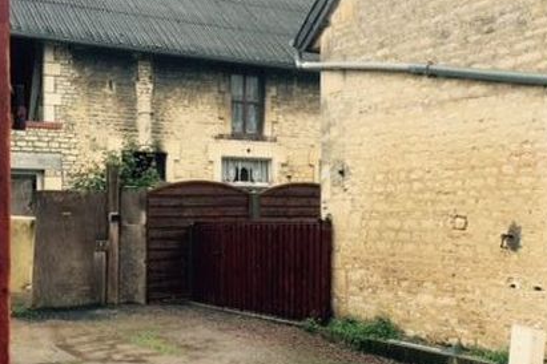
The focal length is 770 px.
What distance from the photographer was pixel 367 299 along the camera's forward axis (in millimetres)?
10442

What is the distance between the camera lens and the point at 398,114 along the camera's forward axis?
1008cm

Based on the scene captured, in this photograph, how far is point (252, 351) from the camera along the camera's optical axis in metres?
9.66

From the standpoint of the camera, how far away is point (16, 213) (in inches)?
537

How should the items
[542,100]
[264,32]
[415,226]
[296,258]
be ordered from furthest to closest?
1. [264,32]
2. [296,258]
3. [415,226]
4. [542,100]

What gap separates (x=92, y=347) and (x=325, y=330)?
3173 mm

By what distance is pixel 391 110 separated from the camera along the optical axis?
10.2m

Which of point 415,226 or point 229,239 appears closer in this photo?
point 415,226

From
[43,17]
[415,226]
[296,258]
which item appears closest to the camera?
[415,226]

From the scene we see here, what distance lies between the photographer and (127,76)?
1805 cm

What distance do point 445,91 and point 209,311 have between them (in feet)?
19.2

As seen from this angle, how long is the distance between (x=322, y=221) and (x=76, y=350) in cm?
388

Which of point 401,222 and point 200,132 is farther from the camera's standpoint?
point 200,132

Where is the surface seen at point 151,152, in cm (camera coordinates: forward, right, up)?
(1822, -289, 71)

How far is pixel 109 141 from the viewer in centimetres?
1767

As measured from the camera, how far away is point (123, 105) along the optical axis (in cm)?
1791

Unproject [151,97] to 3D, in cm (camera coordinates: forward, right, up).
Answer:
(1823, -289, 199)

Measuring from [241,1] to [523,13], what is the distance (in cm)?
1450

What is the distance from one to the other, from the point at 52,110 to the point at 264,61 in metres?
5.47

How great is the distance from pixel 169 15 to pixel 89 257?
8531mm

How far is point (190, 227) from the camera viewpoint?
14235 mm

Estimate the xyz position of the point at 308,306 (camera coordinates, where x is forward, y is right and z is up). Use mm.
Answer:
(11287, 509, -1830)

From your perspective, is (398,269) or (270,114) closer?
(398,269)
